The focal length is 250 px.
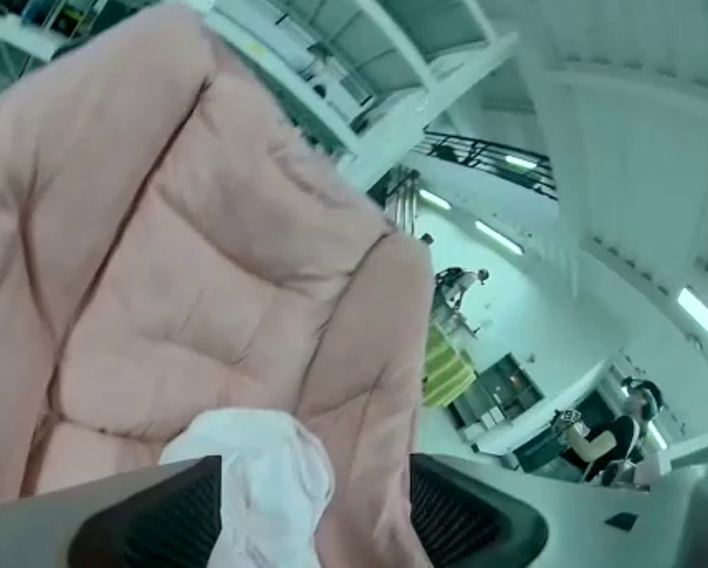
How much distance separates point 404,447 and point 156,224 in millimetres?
442

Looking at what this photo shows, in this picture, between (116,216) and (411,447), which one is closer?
(116,216)

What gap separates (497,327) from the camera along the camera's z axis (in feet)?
12.153

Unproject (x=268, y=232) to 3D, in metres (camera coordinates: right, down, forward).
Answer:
(-0.111, -0.071, 0.324)

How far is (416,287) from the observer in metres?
0.443

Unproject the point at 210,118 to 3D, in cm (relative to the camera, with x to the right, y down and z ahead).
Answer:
(-16.3, -21.0, 25.8)

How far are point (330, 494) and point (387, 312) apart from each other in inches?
11.29

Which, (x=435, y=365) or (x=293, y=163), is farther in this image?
(x=435, y=365)

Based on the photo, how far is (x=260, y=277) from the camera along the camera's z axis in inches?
13.40

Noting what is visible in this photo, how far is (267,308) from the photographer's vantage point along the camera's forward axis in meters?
0.341

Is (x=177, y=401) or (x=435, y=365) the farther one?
(x=435, y=365)

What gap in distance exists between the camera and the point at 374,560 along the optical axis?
18.6cm

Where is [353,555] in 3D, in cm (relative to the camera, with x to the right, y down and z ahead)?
(1.2, 32.3, 19.4)

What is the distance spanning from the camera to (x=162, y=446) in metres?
0.228

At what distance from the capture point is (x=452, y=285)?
3.736m

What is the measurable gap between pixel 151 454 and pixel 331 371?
0.953ft

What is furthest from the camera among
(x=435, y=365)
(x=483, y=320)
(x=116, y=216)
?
(x=483, y=320)

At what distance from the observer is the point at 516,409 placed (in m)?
2.779

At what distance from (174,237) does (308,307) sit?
0.690 ft

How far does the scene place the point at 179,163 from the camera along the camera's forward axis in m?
0.249

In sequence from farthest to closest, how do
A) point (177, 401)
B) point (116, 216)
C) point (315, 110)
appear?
point (315, 110) → point (177, 401) → point (116, 216)

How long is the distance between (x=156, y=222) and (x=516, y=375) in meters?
3.997

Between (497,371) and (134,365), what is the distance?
401.3cm
